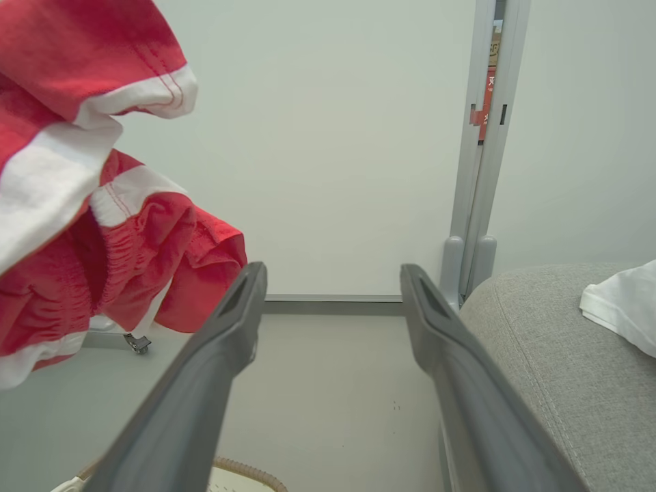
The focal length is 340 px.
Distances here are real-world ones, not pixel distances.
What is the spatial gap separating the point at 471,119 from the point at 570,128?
6.95 inches

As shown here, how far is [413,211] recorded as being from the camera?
70.6cm

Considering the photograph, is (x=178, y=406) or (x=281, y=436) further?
(x=281, y=436)

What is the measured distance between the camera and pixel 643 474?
0.202 metres

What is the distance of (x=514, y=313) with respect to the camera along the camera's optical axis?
0.361 meters

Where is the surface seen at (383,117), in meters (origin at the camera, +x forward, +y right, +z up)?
(0.626, 0.104, 0.239)

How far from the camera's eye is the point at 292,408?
64.0 cm

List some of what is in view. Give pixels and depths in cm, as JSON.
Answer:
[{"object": "hanging garment", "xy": [42, 191], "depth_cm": 13.2}]

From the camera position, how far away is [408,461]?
541 millimetres

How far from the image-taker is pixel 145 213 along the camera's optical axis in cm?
17.3

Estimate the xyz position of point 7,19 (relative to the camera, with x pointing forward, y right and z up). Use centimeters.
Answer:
(11.6, -12.1, 8.6)

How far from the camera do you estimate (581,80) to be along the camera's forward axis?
56.7 cm

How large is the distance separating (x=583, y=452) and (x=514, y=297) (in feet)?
0.583

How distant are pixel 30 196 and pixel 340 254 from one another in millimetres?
654

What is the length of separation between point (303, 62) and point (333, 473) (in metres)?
0.698

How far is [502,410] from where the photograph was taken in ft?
0.212

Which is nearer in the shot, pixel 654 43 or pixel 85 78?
pixel 85 78

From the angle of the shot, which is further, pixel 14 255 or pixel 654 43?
pixel 654 43
